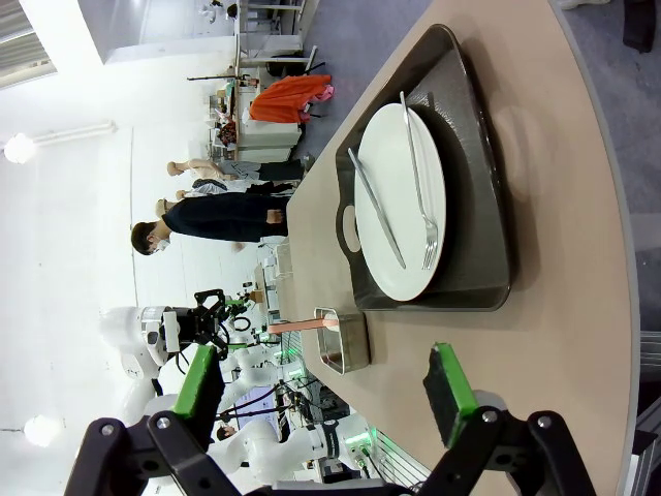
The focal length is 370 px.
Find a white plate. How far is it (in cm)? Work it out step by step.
Pixel: (384, 154)
Edge pixels: (400, 104), (400, 300)
Span in the image = 300 - 104 = 196 px
Physical span ≈ 25.5 cm
Distance = focal length * physical span / span in the image = 370 * 25.5 / 196 = 48.1 cm
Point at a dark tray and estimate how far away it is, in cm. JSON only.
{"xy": [471, 279], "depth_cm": 37.5}
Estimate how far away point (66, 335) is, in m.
3.748
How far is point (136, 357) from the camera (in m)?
0.716
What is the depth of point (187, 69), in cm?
359.5
